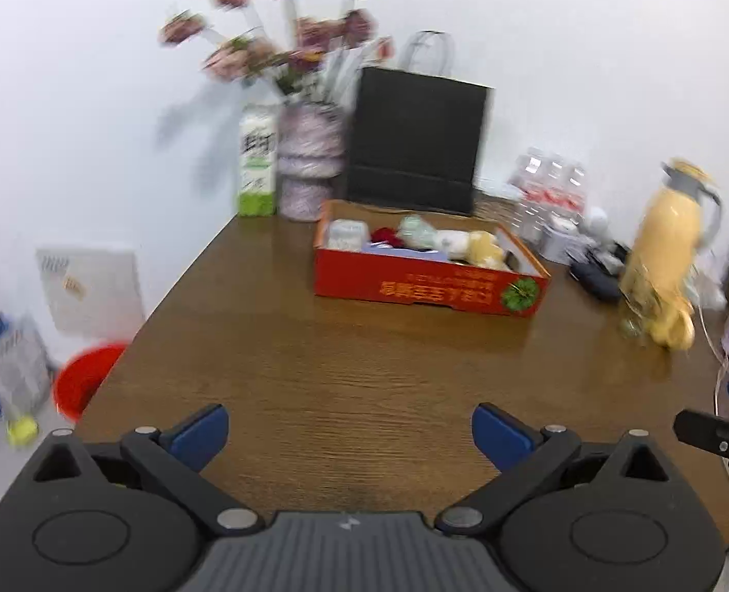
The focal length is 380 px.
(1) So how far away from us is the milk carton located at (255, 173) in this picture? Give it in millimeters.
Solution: 733 millimeters
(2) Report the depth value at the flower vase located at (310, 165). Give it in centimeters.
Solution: 69.9 centimeters
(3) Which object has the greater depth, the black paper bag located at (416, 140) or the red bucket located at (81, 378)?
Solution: The red bucket
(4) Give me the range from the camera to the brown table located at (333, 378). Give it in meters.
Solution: 0.378 meters
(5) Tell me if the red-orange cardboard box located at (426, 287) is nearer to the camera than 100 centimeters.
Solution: Yes
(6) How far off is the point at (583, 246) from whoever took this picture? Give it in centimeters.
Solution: 75.4 centimeters
